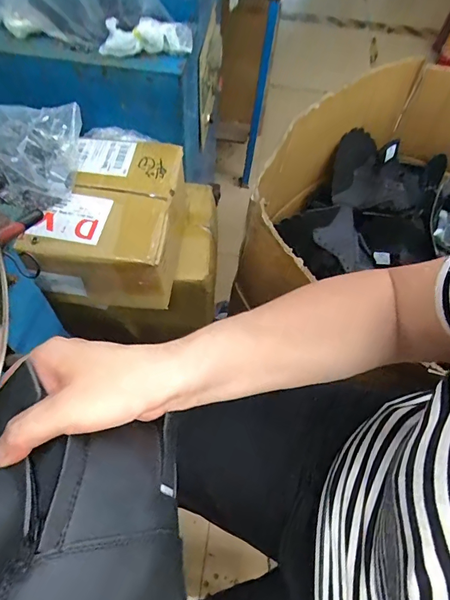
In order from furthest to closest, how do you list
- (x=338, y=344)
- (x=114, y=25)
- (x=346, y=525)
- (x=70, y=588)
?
1. (x=114, y=25)
2. (x=346, y=525)
3. (x=338, y=344)
4. (x=70, y=588)

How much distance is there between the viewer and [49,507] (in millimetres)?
208

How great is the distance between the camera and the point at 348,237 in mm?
929

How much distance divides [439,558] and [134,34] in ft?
2.27

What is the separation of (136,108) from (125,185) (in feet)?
0.59

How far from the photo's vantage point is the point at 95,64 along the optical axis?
0.61 metres

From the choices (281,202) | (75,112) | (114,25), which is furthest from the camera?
(281,202)

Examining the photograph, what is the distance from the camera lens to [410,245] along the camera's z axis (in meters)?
0.97

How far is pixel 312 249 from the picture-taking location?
91.1 centimetres

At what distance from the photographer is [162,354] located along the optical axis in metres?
0.25

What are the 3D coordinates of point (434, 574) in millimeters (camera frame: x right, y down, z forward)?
(102, 134, 196)

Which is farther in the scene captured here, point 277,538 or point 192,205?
point 192,205

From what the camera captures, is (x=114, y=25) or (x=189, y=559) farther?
(x=189, y=559)

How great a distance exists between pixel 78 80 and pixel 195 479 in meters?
0.62

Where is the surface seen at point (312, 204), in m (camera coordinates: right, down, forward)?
(0.202, -0.218, 0.922)

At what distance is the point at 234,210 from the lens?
147.7 cm

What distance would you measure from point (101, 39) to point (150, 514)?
0.65 metres

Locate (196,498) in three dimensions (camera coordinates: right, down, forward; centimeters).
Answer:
(-3.5, 24.1, 48.9)

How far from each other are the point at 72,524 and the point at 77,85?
657 mm

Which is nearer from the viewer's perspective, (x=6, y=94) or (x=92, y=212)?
(x=92, y=212)

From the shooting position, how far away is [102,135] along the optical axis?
643mm

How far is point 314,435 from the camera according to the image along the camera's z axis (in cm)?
46.5

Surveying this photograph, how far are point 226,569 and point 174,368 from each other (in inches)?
34.15
